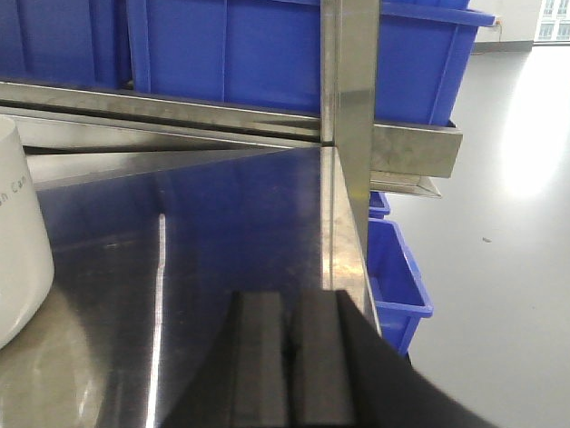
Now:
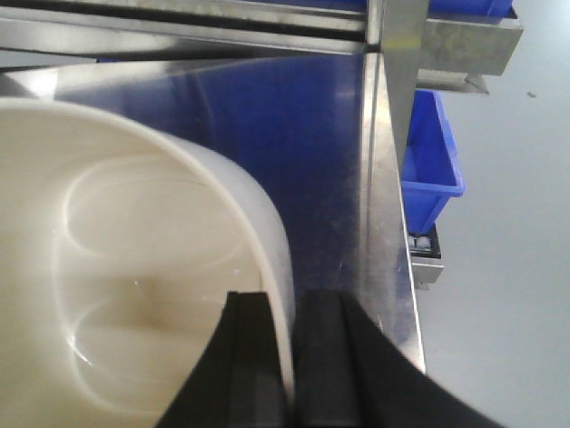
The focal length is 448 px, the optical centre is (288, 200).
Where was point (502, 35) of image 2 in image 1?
[445, 140]
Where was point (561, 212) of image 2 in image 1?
[535, 348]
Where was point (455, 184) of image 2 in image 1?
[423, 304]
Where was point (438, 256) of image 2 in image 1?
hidden
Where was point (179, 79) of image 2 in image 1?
[141, 166]
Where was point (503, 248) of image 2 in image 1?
[484, 388]
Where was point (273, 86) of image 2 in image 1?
[234, 170]
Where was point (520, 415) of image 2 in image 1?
out of view
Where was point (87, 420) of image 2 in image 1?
out of view
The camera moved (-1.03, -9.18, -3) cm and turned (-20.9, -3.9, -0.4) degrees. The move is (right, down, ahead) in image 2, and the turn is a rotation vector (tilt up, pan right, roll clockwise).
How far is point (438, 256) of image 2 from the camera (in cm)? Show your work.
Same point in image 1: hidden, so can't triangulate
Depth: about 108.5 cm
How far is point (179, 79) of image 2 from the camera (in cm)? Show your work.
Same point in image 1: (141, 166)
Lens distortion: small
With the camera's turn undone = (141, 166) rotated by (20.9, 3.9, 0.4) degrees = (162, -10)
Disparity in y = -10 - 79 = -89 px
Pixels from centre = -10 - 200 = -210 px
Depth = (focal length * move down - pixels from centre * move ahead) / disparity = (448 * (-9.18) - (-210) * (-3)) / (-89) = (-4112.64 - 630) / (-89) = -4742.64 / (-89) = 53.3 cm
